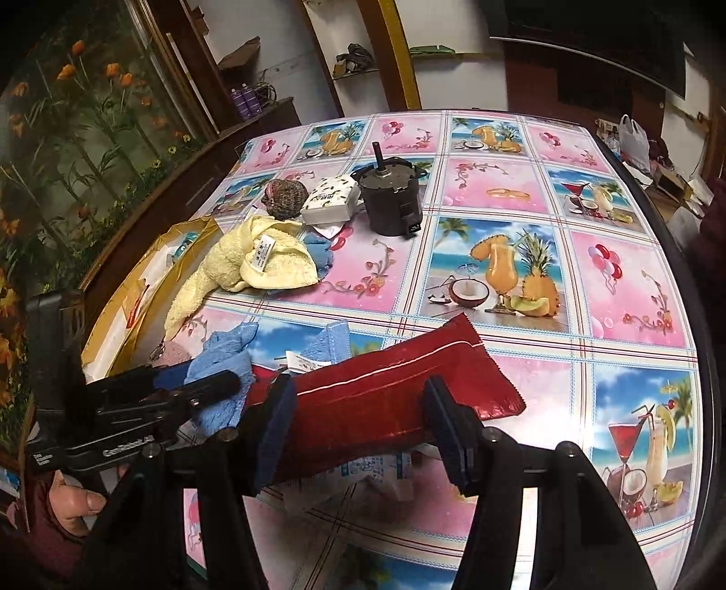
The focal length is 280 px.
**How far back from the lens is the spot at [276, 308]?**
0.259 metres, roughly.

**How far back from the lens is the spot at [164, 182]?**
0.939 metres, roughly.

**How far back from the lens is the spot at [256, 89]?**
1.191 metres, roughly.

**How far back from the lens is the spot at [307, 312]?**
0.245 metres, roughly.

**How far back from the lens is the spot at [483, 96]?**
1.054 metres, roughly.

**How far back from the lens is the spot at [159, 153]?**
0.904 metres, roughly.

